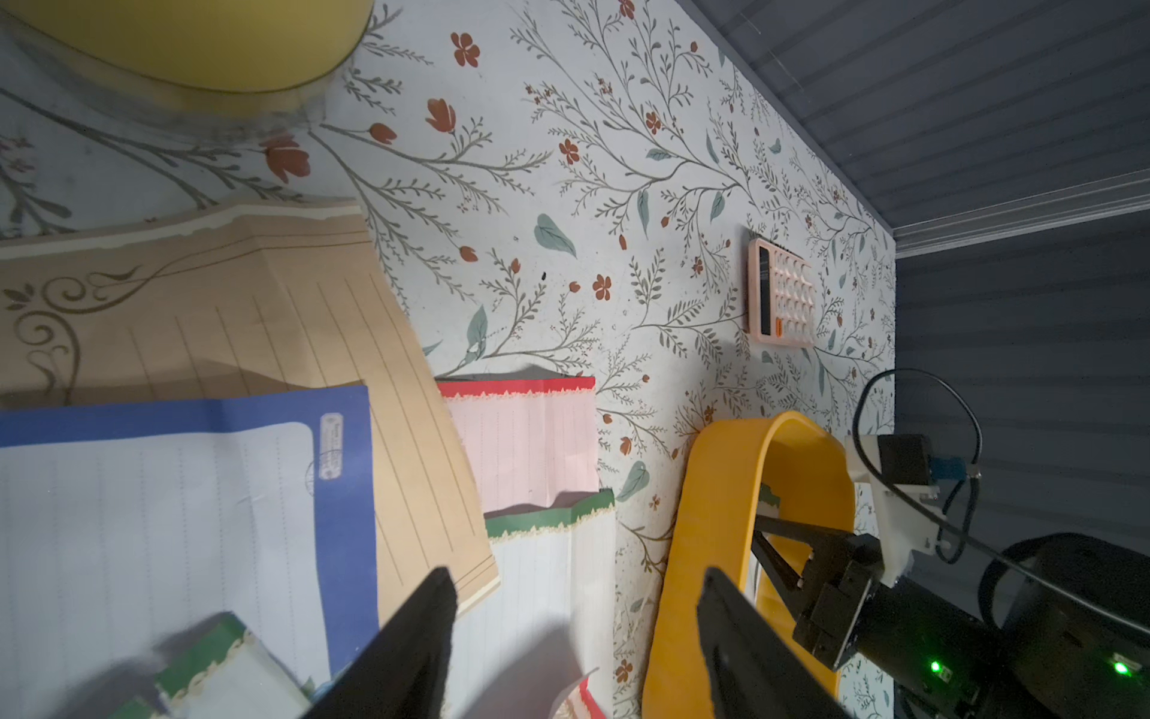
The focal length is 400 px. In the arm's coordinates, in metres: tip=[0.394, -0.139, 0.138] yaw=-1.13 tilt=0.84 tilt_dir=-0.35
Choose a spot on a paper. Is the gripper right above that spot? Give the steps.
Paper: pixel (237, 301)
Going straight down, the gripper lands at: (422, 498)
Offset right in the picture ≈ -0.067 m
Offset up in the picture ≈ 0.075 m
Picture right, in the arm's axes = (cos(yaw), sin(yaw)) = (cos(-1.13), sin(-1.13)) = (0.427, -0.904)
Picture up, in the arm's axes = (-sin(yaw), cos(yaw)) = (0.904, 0.427)
Move = offset right × picture right + offset up × picture up = -0.067 × (0.427, -0.904) + 0.075 × (0.904, 0.427) = (0.039, 0.093) m
Target = tip + move = (0.394, -0.139) + (0.039, 0.093) = (0.433, -0.046) m
Distance to move = √(0.039² + 0.093²) = 0.101 m
Lined up (within 0.02 m)? 0.101 ≥ 0.02, so no
